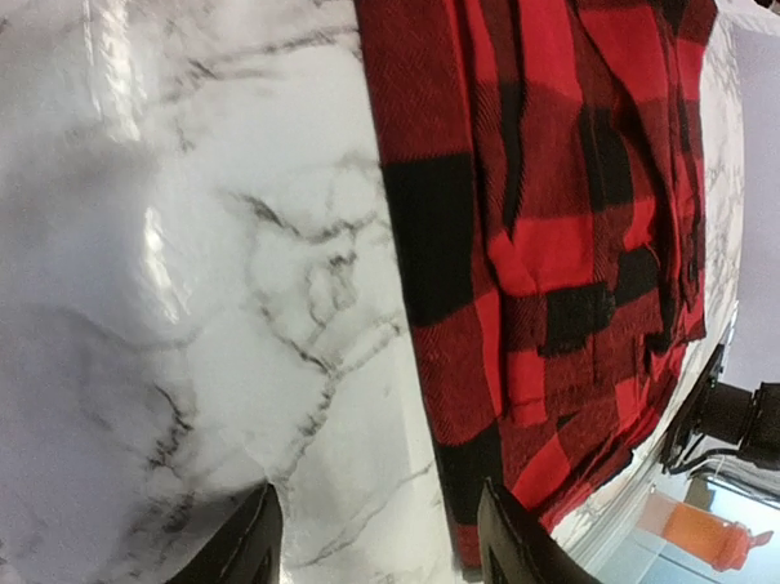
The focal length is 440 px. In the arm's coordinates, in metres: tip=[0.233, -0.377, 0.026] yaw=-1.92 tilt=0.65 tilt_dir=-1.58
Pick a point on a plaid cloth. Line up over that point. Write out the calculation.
Plaid cloth: pixel (535, 88)
Going straight down, the gripper lands at: (342, 474)
Offset right in the image ~ 0.056 m
Offset up in the image ~ 0.100 m
Image right, in the arm's axes = (cos(yaw), sin(yaw)) = (cos(-1.92), sin(-1.92)) = (-0.342, -0.940)
Image up, in the arm's axes = (-sin(yaw), cos(yaw)) = (0.940, -0.342)
Move = offset right * image right + offset up * image up = 0.056 * (-0.342, -0.940) + 0.100 * (0.940, -0.342) = (0.075, -0.087) m
Goal = tip + move = (0.233, -0.377) + (0.075, -0.087) = (0.308, -0.464) m
Distance to move = sqrt(0.075**2 + (-0.087)**2) = 0.115 m
Lined up before the move (within 0.02 m)? 0.115 >= 0.02, so no
